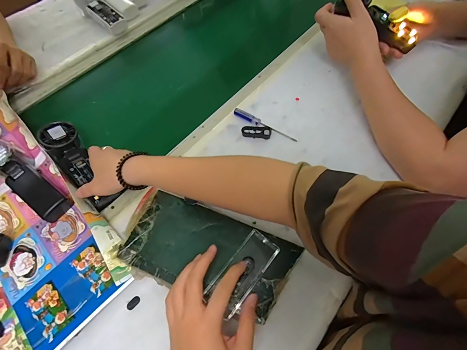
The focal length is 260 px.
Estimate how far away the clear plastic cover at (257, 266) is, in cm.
32.1
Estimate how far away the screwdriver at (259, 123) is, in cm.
45.0
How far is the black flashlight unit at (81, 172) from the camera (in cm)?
41.9
